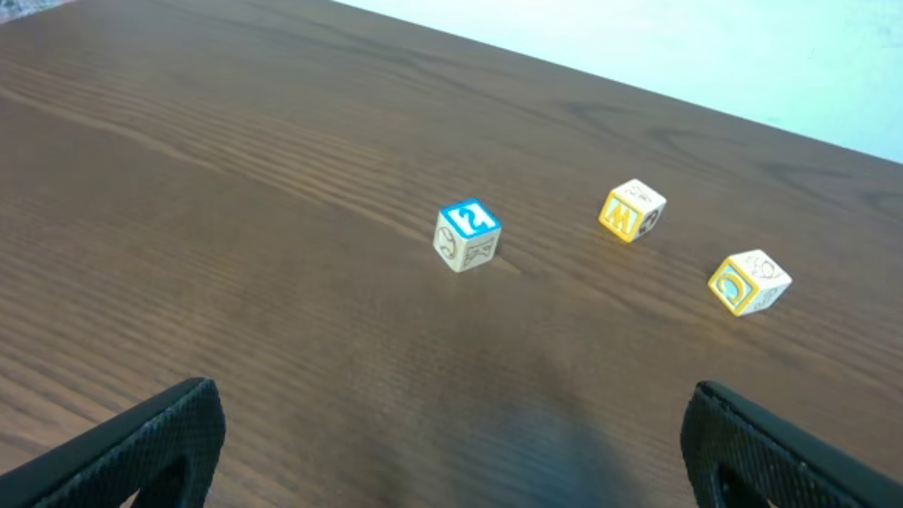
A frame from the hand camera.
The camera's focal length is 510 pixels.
Tell me the distance from the viewpoint to the white block at [636, 204]. Report lengths in centimeters. Tell me briefly. Answer: About 35.2 cm.
distance left right from fingers to the white block at [636, 204]? Report lengths in centimeters. Tell me briefly. Answer: Just about 13.1 cm right.
